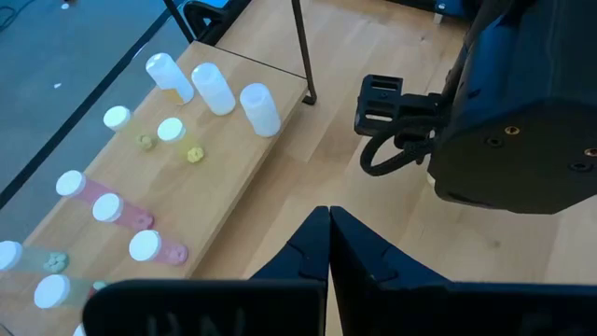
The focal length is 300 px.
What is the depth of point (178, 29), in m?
1.796
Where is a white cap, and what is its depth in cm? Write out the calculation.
Pixel: (52, 289)
Edges: (52, 275), (52, 306)
Apparent span = 306 - 275 = 31 px
Real span ≈ 2.5 cm
Distance = focal length * real span / apparent span = 300 * 2.5 / 31 = 24.2 cm
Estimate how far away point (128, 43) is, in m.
1.804
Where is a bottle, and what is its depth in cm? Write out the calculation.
Pixel: (164, 71)
Edges: (152, 56), (187, 101)
Apparent span = sqrt((187 - 152)^2 + (101 - 56)^2) = 57 px
Real span ≈ 6.5 cm
Distance = focal length * real span / apparent span = 300 * 6.5 / 57 = 34.2 cm
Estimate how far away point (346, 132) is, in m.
0.401
